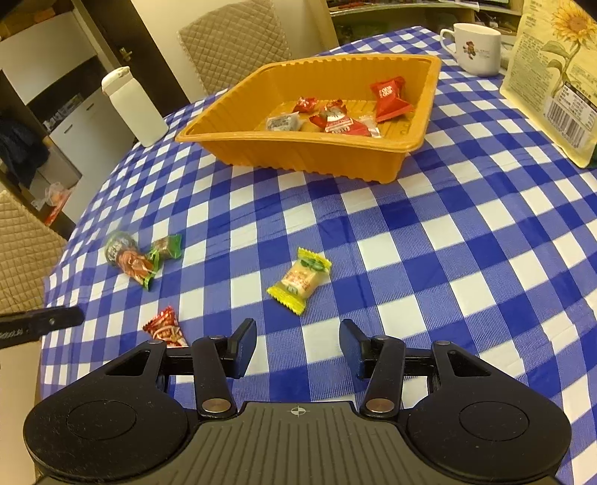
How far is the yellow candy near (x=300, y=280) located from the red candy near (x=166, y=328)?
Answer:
It's about 4.8 inches.
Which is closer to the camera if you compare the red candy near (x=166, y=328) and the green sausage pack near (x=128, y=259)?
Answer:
Closer: the red candy
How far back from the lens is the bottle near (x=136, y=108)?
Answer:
About 16.7 inches from the camera.
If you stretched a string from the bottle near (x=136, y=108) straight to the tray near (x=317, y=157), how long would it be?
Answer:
Around 17.1 inches.
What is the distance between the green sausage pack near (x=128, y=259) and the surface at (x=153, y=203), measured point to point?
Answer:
I'd say 4.6 inches.
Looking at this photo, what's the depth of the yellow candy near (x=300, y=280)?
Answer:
Looks like 8.0 inches.
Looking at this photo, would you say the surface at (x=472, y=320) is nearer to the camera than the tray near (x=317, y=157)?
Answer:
Yes
